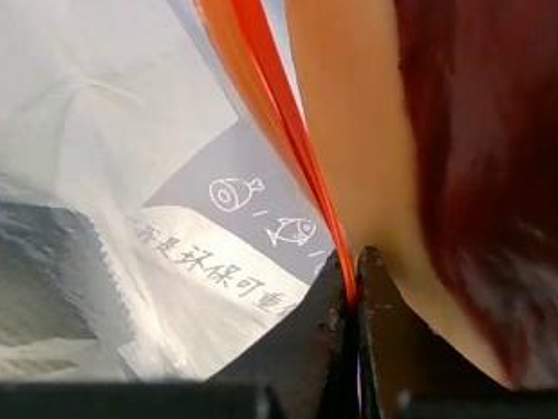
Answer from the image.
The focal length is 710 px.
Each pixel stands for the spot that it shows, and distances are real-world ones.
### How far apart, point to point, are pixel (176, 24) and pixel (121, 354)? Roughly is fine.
16 centimeters

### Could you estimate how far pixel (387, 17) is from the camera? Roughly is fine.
13 centimeters

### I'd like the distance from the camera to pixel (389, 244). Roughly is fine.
14 centimeters

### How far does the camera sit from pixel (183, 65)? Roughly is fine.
37 centimeters

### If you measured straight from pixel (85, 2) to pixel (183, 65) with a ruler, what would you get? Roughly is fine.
5 centimeters

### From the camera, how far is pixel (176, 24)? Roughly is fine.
36 centimeters

